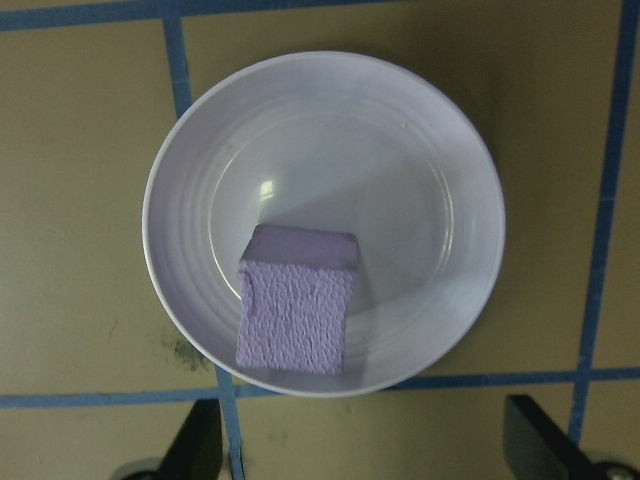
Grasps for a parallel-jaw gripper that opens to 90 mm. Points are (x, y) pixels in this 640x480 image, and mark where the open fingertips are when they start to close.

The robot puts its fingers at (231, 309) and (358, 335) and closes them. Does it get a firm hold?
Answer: Yes

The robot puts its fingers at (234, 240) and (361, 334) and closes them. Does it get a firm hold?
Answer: Yes

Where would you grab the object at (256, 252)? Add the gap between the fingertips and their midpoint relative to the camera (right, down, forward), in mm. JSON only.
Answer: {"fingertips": [[229, 288], [364, 301]], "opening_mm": 74, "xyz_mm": [-15, 32, 254]}

